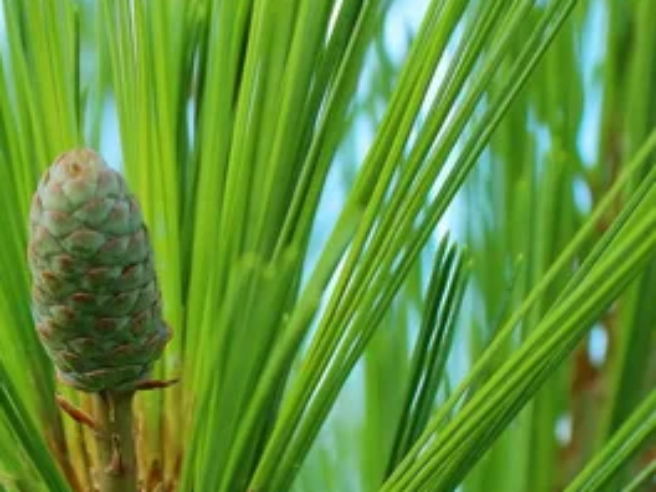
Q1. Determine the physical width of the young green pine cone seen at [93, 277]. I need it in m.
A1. 0.014

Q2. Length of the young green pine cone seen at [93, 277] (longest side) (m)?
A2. 0.028

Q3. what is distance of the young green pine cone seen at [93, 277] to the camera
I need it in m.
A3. 0.321

